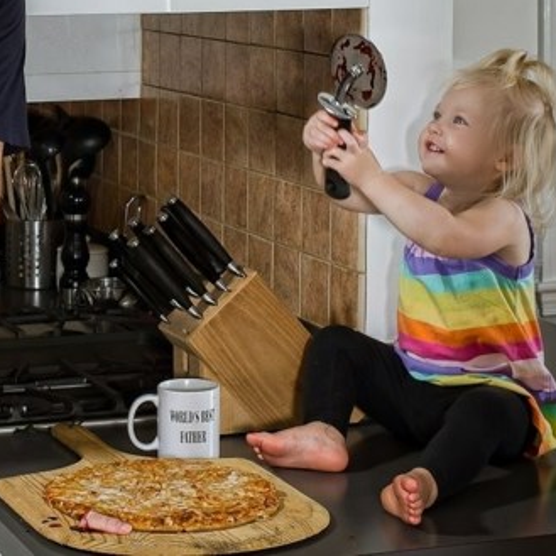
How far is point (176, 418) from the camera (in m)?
2.180
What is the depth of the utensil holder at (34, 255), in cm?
314.5
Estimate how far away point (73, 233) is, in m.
3.176
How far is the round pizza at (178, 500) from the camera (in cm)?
198.6
